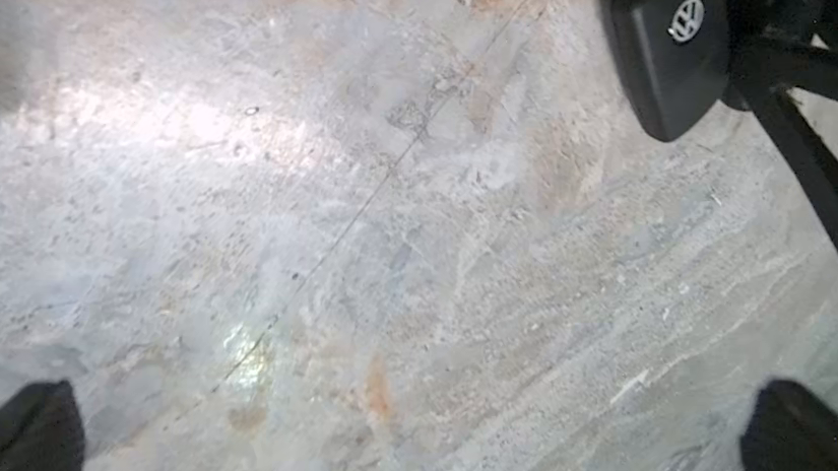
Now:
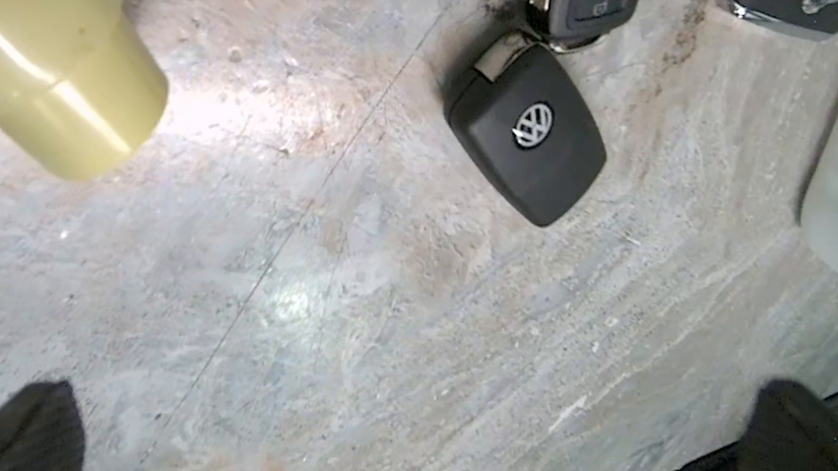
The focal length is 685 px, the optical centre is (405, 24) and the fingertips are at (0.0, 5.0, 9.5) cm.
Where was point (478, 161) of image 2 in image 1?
[623, 57]
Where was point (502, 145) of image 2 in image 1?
[658, 34]
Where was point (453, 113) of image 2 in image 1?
out of view
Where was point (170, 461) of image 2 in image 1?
[293, 334]
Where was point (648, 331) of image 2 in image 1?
[710, 309]
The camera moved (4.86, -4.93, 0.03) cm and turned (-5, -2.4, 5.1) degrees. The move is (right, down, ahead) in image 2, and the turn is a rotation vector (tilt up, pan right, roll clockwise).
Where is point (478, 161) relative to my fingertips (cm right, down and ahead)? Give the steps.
Match in image 1: (623, 57)
Lens distortion: small
With the camera's turn undone = (623, 57) rotated by (5, 2.4, -5.1) degrees = (655, -24)
Disparity in y = -24 - 161 = -185 px
Pixels from centre = -24 - 24 = -48 px
Depth = (focal length * move down - pixels from centre * move ahead) / disparity = (685 * (-4.93) - (-48) * 0.03) / (-185) = (-3377.05 - (-1.44)) / (-185) = -3375.61 / (-185) = 18.2 cm
Right of the camera ≈ 2.0 cm
Down from the camera ≈ 3.4 cm
From the fingertips = (right, down, depth) - fingertips = (2.0, 3.4, 18.2) - (0.0, 5.0, 9.5) = (2.0, -1.6, 8.7) cm
Would closing now pinch that exact spot? no
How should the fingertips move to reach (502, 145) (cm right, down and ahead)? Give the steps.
Match in image 1: (658, 34)
Lens distortion: small
With the camera's turn undone = (658, 34) rotated by (5, 2.4, -5.1) degrees = (689, -50)
Disparity in y = -50 - 145 = -195 px
Pixels from centre = -50 - 24 = -74 px
Depth = (focal length * move down - pixels from centre * move ahead) / disparity = (685 * (-4.93) - (-74) * 0.03) / (-195) = (-3377.05 - (-2.22)) / (-195) = -3374.83 / (-195) = 17.3 cm
Right of the camera ≈ 2.4 cm
Down from the camera ≈ 2.9 cm
From the fingertips = (right, down, depth) - fingertips = (2.4, 2.9, 17.3) - (0.0, 5.0, 9.5) = (2.4, -2.1, 7.8) cm
Would closing now pinch that exact spot? no
